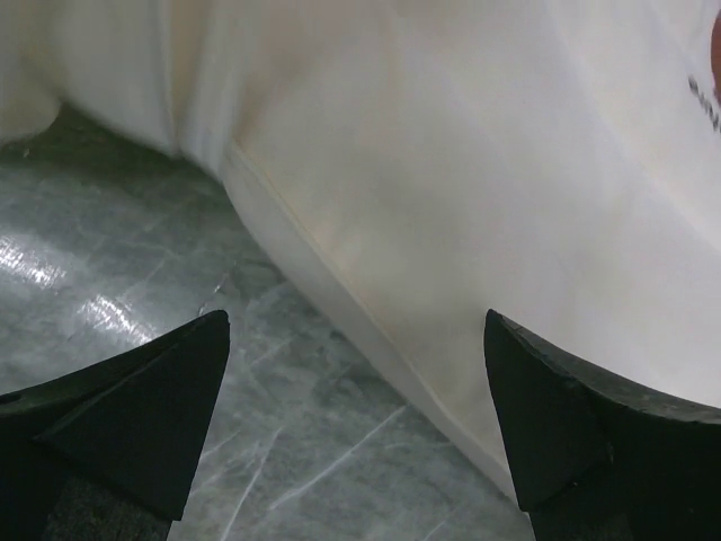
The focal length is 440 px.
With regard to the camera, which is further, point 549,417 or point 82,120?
point 82,120

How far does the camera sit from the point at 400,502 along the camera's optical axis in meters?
0.274

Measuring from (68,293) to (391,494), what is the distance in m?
0.222

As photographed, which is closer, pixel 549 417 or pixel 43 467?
pixel 43 467

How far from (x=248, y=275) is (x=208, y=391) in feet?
0.438

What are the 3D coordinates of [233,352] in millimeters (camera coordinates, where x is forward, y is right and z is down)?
(258, -79, 49)

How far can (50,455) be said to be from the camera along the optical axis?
68mm

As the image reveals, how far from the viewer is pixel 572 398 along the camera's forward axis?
0.083 meters

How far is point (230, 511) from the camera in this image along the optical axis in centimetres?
25.6

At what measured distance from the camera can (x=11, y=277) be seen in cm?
23.8

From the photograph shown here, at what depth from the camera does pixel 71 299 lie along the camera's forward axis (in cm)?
24.3

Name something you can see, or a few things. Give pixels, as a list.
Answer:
- pillow [451, 169]

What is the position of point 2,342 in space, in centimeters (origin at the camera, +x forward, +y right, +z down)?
(23.6, -19.8, 4.0)

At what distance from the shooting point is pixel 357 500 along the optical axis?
26.9cm

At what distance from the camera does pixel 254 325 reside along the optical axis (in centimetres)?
26.0

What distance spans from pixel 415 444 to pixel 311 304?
4.31 inches

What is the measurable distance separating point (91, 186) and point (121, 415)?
0.206 meters

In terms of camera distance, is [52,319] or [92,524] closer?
[92,524]
